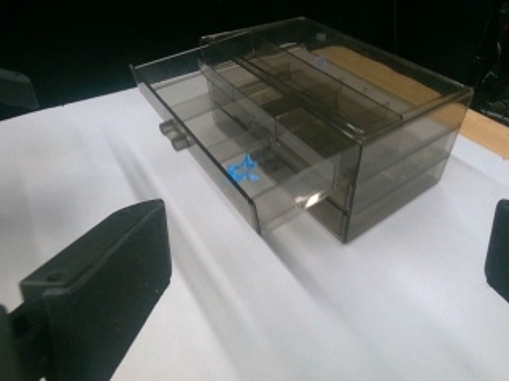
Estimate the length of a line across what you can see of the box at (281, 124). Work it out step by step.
Real span ≈ 30.0 cm
Endpoints: (140, 65), (429, 187)
Span in pixels = √((429 - 140)² + (187 - 65)²) = 314 px
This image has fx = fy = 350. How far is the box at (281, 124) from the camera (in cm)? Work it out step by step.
Depth = focal length × real span / span in pixels = 350 × 30.0 / 314 = 33.4 cm
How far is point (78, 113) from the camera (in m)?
0.445
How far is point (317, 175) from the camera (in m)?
0.222
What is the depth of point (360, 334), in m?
0.238
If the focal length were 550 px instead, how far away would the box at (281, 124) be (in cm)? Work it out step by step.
Depth = focal length × real span / span in pixels = 550 × 30.0 / 314 = 52.5 cm
